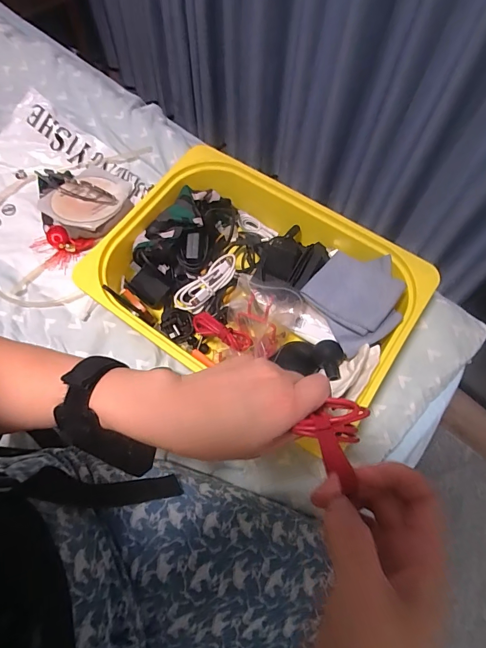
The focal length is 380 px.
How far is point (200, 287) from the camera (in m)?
0.545
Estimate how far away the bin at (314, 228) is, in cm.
53.3
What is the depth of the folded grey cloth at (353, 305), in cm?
50.2
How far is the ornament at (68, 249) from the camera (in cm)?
59.7
